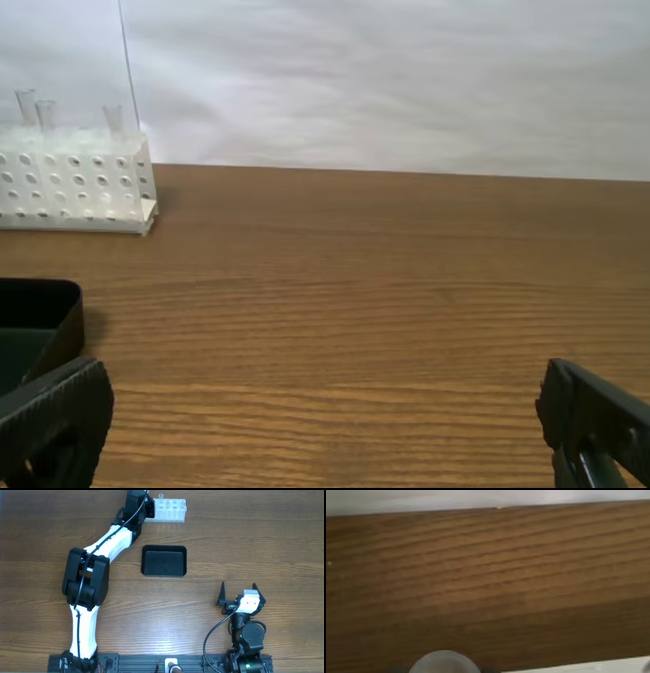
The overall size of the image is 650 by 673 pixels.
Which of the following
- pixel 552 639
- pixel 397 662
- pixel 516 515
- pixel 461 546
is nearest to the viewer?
pixel 397 662

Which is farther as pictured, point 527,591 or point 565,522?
point 565,522

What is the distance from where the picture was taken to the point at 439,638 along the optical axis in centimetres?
22.8

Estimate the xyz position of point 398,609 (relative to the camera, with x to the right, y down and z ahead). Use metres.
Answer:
(-0.052, 0.016, 0.233)

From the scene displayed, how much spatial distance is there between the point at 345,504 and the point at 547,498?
138 mm

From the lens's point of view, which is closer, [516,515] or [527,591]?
[527,591]

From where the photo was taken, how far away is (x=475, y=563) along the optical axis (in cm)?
25.8

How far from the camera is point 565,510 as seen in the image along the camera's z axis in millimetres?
295

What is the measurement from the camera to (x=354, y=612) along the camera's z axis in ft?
0.748

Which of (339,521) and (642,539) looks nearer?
(339,521)

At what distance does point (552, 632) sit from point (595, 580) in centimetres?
5.0

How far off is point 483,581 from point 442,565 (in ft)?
0.088

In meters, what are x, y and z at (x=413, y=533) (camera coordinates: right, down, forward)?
(-0.049, -0.031, 0.262)

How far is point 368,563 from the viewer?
0.806 feet

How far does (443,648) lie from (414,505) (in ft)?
0.325

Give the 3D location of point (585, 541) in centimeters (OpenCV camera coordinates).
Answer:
(6.5, -2.8, 28.4)

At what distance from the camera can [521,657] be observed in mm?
231

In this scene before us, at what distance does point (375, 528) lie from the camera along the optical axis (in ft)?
0.853

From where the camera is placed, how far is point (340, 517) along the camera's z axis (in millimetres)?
259

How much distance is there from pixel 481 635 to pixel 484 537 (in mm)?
70

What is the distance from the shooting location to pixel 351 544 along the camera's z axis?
249 millimetres

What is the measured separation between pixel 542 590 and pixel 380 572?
0.324ft

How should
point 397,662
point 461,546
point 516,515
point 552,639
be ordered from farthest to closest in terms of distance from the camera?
point 516,515 > point 461,546 > point 552,639 > point 397,662
